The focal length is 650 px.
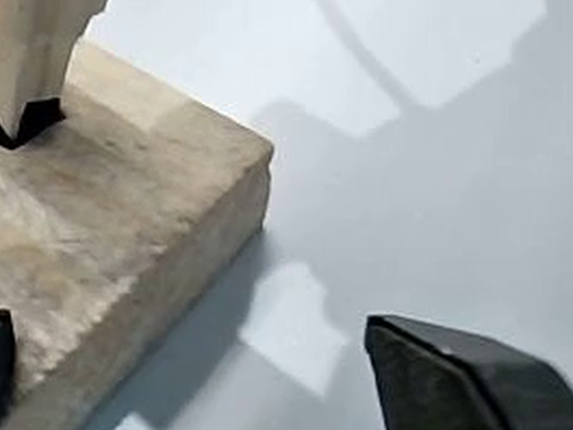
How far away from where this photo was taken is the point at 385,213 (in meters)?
0.157

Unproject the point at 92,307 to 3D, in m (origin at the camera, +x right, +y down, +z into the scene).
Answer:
(-0.031, 0.015, 0.102)

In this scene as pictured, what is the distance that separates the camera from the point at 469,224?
15.8 cm

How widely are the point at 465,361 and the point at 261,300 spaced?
69 mm

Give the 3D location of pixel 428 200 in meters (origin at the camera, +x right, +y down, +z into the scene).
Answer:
(0.032, -0.003, 0.161)

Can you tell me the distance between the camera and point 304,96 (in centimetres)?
17.9

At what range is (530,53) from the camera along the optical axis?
201 mm

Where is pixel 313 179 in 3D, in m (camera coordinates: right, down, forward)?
(0.006, -0.008, 0.161)

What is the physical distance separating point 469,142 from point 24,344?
123 millimetres

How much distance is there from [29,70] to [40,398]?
2.30 inches

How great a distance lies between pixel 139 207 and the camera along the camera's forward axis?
110mm

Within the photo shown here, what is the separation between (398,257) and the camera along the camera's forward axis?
15.0cm

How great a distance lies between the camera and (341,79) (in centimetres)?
18.5

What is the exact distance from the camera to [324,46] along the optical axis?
0.192m

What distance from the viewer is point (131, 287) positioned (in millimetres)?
107

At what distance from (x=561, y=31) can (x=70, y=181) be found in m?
0.154

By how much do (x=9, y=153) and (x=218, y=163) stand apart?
0.039 metres
